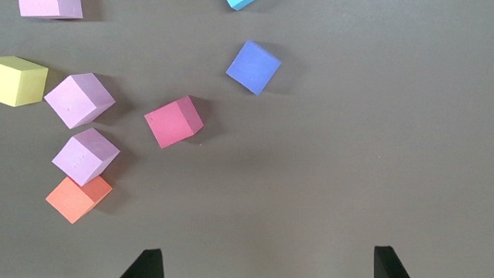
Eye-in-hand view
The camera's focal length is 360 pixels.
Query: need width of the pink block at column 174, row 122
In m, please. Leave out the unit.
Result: 0.077
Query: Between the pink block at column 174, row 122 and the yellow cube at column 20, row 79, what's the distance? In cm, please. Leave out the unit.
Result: 24.7
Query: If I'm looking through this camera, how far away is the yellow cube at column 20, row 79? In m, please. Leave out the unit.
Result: 0.548
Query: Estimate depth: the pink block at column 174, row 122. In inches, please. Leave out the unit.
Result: 21.9
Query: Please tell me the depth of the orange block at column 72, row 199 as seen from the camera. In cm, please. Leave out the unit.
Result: 59.0
